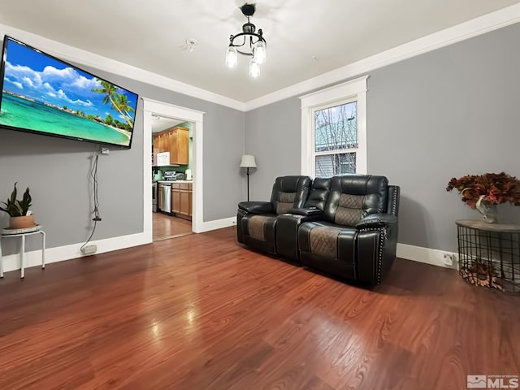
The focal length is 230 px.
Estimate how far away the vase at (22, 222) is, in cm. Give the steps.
Endpoints: (8, 223), (34, 221)
Actual size ≈ 25.8 cm
Size in the image = √((34 - 8)² + (223 - 221)²) = 26 px
Distance = focal length · actual size / size in the image = 230 · 25.8 / 26 = 228.2 cm
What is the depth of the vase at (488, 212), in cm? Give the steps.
Endpoints: (476, 204), (496, 222)
Actual size ≈ 24.7 cm
Size in the image = √((496 - 476)² + (222 - 204)²) = 27 px
Distance = focal length · actual size / size in the image = 230 · 24.7 / 27 = 210.4 cm
